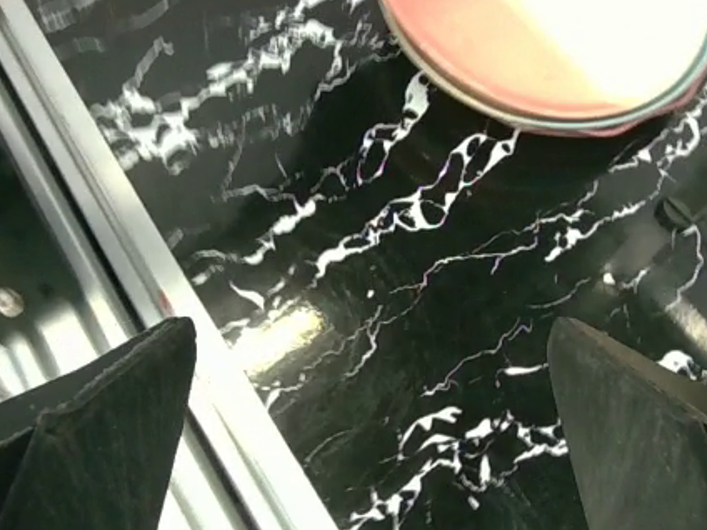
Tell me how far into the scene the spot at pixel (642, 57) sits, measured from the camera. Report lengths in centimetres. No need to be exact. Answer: Approximately 36 cm
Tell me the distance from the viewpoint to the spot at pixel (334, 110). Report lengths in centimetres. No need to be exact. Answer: Approximately 40 cm
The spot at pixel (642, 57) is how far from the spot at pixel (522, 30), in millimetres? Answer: Approximately 72 mm
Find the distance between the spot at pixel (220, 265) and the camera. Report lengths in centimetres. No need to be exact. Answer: Approximately 38 cm
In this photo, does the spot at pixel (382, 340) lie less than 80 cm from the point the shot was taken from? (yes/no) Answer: Yes
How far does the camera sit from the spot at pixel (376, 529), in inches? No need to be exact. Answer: Approximately 13 in
